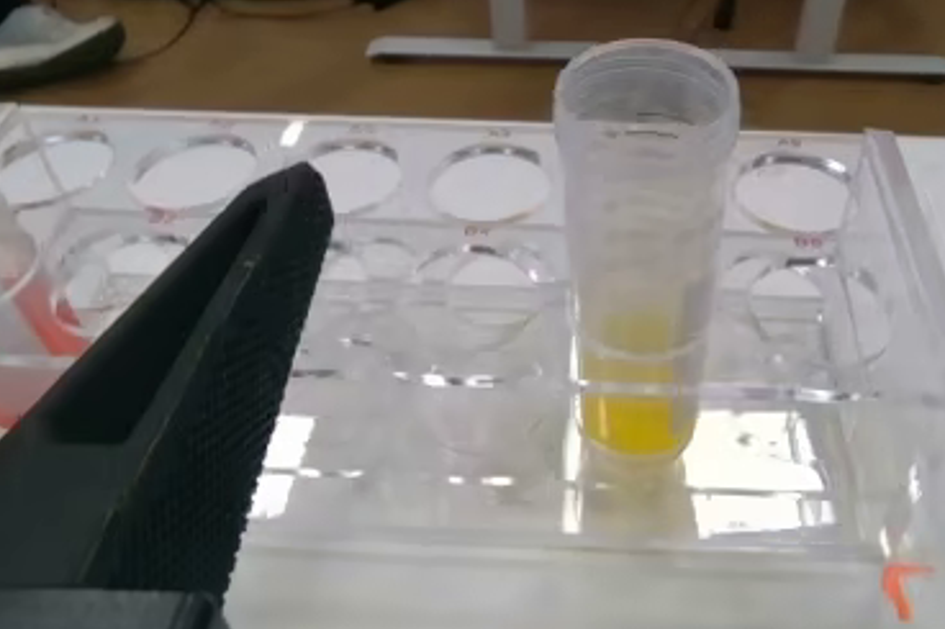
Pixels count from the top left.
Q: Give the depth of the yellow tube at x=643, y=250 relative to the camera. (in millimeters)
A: About 144 millimeters
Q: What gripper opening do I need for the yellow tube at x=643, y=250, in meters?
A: About 0.027 meters
